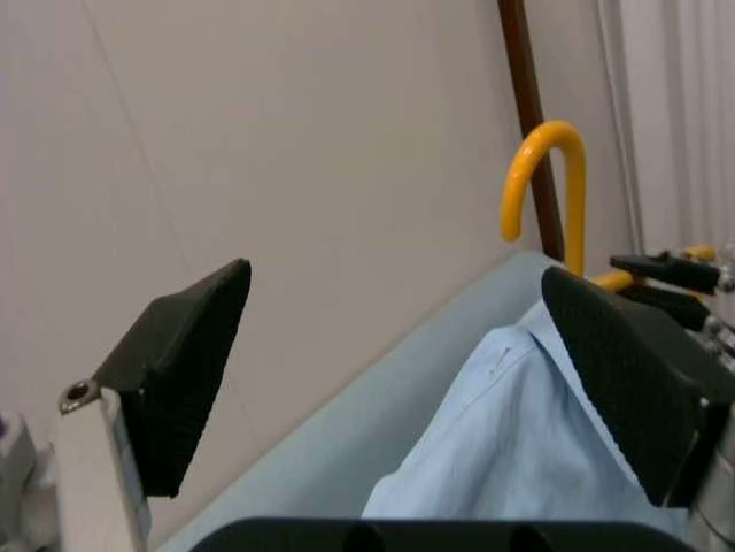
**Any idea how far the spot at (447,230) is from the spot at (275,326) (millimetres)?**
About 379 millimetres.

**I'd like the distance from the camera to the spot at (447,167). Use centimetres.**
Close to 75.8 centimetres.

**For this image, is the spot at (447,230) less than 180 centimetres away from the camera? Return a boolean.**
True

